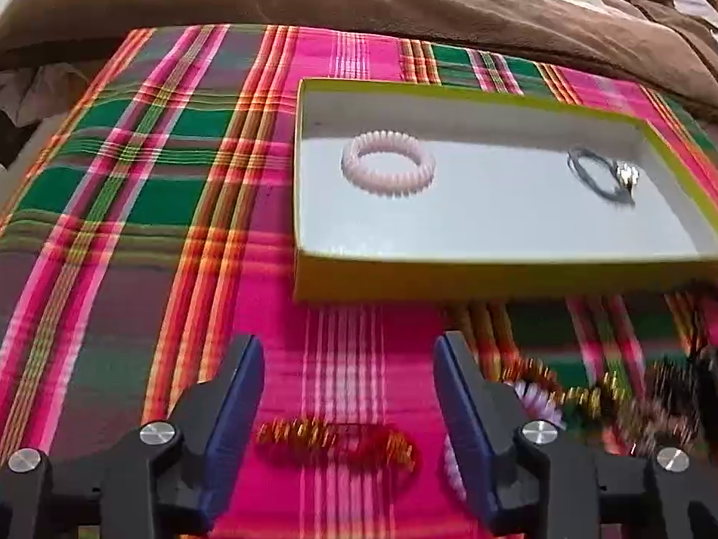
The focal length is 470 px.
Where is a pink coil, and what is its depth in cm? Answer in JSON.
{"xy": [385, 183], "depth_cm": 26.4}
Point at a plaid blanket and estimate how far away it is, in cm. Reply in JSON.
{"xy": [145, 241], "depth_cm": 21.8}
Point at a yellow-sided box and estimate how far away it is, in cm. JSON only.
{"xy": [506, 221], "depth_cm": 25.9}
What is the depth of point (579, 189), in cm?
29.1
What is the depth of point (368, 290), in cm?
20.0
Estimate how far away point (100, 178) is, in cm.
24.5
